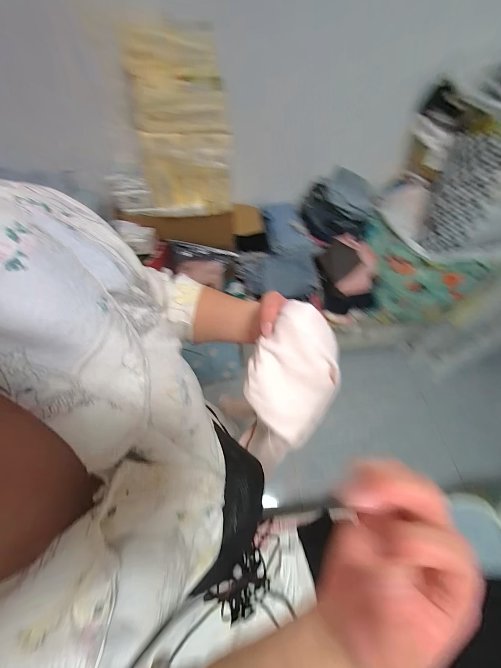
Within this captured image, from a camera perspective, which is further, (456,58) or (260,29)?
(456,58)

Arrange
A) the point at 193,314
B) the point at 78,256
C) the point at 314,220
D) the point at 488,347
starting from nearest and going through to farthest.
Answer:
the point at 78,256
the point at 193,314
the point at 314,220
the point at 488,347

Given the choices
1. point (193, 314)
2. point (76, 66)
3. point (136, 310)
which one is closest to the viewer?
point (136, 310)

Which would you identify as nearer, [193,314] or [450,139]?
[193,314]

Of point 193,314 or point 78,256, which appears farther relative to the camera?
point 193,314

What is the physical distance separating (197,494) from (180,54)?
95.9cm

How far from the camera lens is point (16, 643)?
0.447 feet

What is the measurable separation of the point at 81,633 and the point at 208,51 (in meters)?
1.025

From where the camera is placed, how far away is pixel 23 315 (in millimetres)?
156

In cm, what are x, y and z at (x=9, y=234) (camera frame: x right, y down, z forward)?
(-14.8, -6.1, 16.0)

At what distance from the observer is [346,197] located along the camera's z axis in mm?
1096

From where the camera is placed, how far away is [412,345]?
1531 mm

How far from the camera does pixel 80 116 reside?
0.697m

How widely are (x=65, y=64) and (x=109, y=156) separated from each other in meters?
0.206

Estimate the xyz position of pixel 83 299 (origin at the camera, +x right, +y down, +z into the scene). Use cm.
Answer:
(-11.9, -2.5, 18.5)

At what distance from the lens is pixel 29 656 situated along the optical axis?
13.8 cm

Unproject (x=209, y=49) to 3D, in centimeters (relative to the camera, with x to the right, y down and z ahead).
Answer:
(-10.3, -71.1, 64.8)

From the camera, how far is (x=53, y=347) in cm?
17.2

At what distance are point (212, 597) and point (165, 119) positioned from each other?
111.5 centimetres

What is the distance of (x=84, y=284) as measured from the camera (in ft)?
0.624

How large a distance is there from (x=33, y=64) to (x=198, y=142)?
1.258 feet

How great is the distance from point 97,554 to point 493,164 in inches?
47.92

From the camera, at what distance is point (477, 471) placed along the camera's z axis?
1476mm
